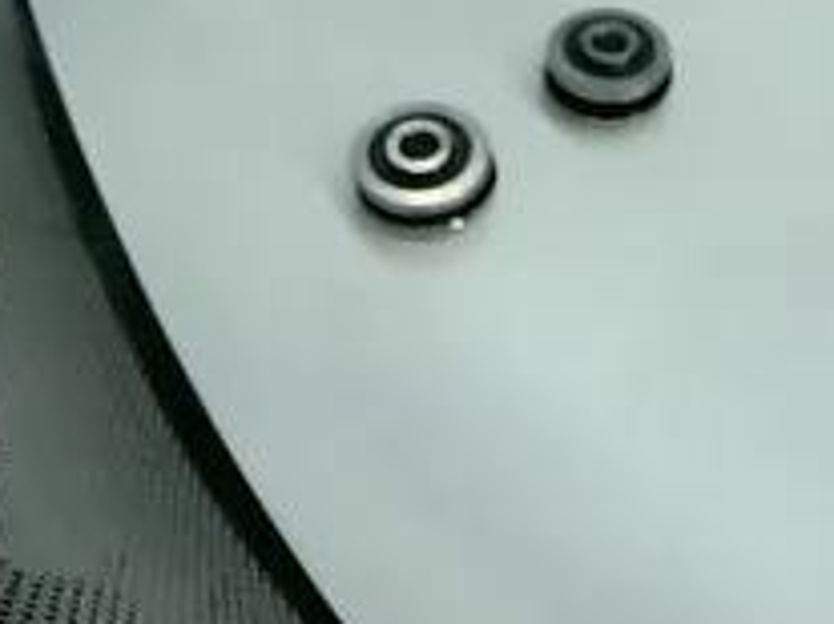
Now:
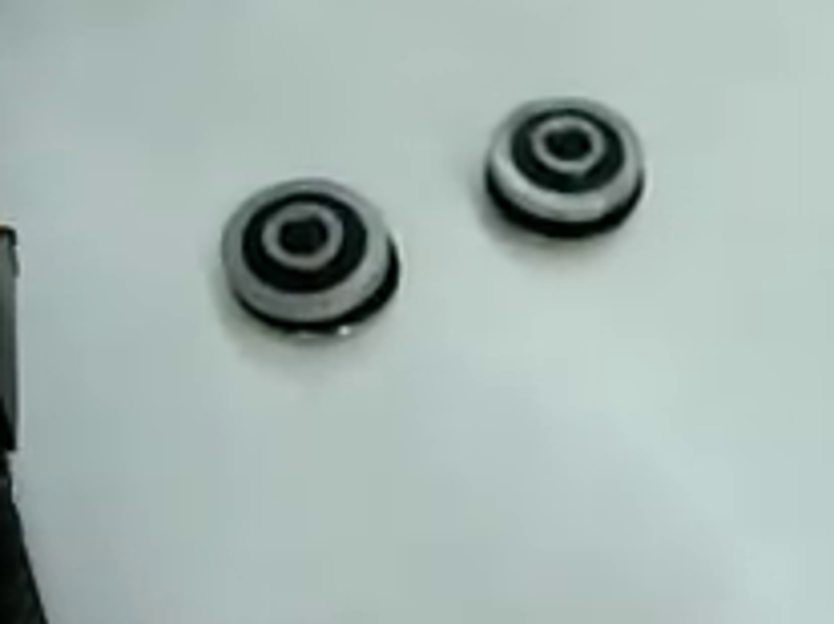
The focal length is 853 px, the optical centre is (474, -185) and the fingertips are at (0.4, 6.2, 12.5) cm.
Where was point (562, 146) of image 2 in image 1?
[605, 45]
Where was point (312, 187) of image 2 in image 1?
[417, 107]
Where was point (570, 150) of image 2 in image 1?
[612, 47]
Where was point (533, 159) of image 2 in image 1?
[584, 57]
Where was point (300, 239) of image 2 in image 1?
[416, 148]
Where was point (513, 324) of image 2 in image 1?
[593, 192]
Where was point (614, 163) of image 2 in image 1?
[648, 53]
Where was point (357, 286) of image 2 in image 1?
[467, 182]
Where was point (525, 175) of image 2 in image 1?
[580, 70]
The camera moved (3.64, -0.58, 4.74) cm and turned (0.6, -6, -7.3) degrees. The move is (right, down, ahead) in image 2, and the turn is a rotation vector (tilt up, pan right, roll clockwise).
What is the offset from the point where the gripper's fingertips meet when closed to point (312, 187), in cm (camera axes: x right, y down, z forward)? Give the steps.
Match in image 1: (417, 107)
Lens distortion: significant, but it mostly cancels in the depth
With the camera's turn undone = (417, 107) rotated by (-0.6, 6, 7.3) degrees = (469, 112)
Parallax in x = 469 - 312 = 157 px
Pixels from centre = 469 - 474 = -5 px
Depth = (focal length · move right - pixels from centre · move ahead) / parallax = (853 · 3.64 - (-5) · 4.74) / 157 = (3104.92 - (-23.7)) / 157 = 3128.62 / 157 = 19.9 cm
Right of the camera ≈ -4.1 cm
Down from the camera ≈ 9.4 cm
From the fingertips = (right, down, depth) - fingertips = (-4.1, 9.4, 19.9) - (0.4, 6.2, 12.5) = (-4.5, 3.2, 7.4) cm
Is that point where the fingertips would close? no
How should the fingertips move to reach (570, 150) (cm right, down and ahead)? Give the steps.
Match in image 1: (612, 47)
Lens distortion: significant, but it mostly cancels in the depth
With the camera's turn undone = (612, 47) rotated by (-0.6, 6, 7.3) degrees = (674, 83)
Parallax in x = 674 - 570 = 104 px
Pixels from centre = 674 - 474 = 200 px
Depth = (focal length · move right - pixels from centre · move ahead) / parallax = (853 · 3.64 - 200 · 4.74) / 104 = (3104.92 - 948) / 104 = 2156.92 / 104 = 20.7 cm
Right of the camera ≈ 2.5 cm
Down from the camera ≈ 8.7 cm
From the fingertips = (right, down, depth) - fingertips = (2.5, 8.7, 20.7) - (0.4, 6.2, 12.5) = (2.1, 2.5, 8.2) cm
Is that point where the fingertips would close? no
